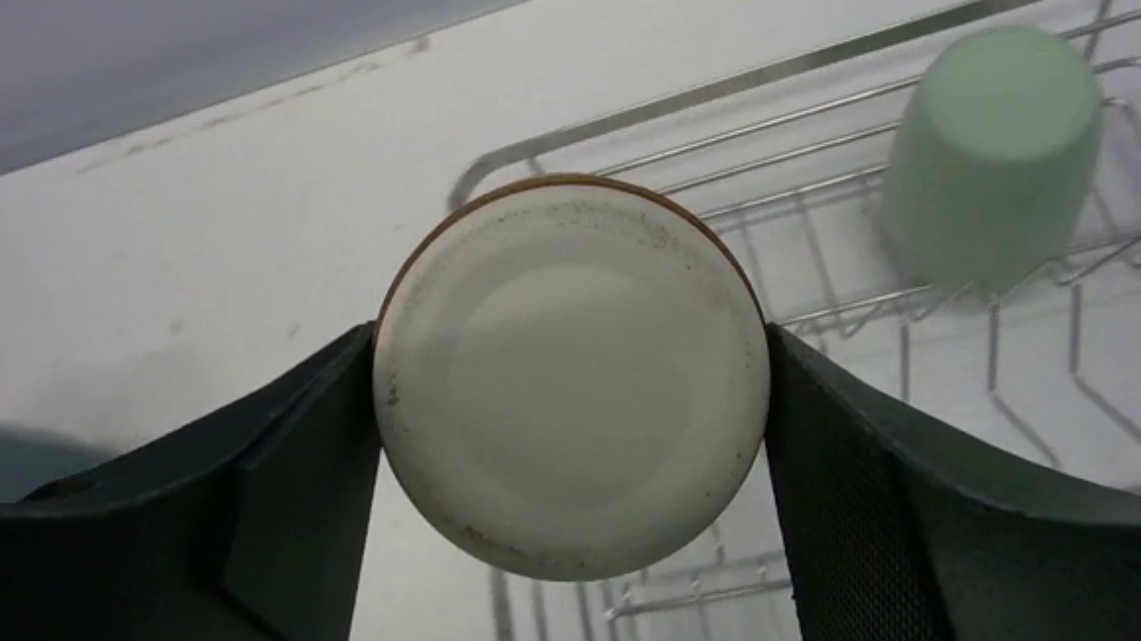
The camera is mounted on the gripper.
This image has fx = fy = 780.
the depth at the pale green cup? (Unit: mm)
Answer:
About 256 millimetres.
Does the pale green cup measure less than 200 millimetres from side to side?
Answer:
Yes.
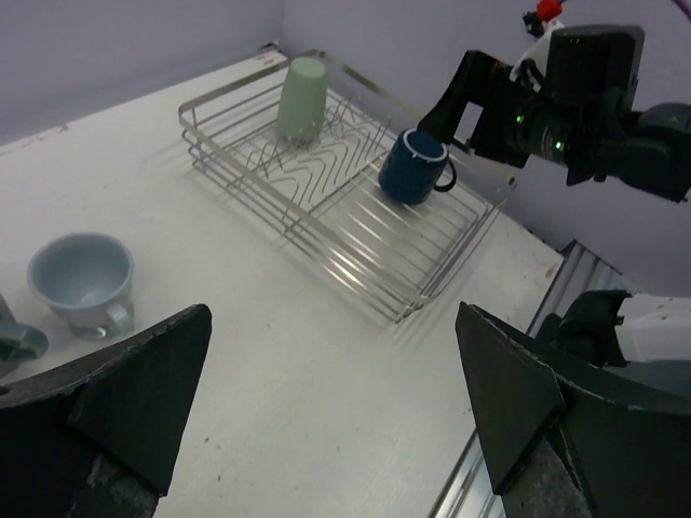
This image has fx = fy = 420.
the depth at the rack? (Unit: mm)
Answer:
About 638 millimetres.
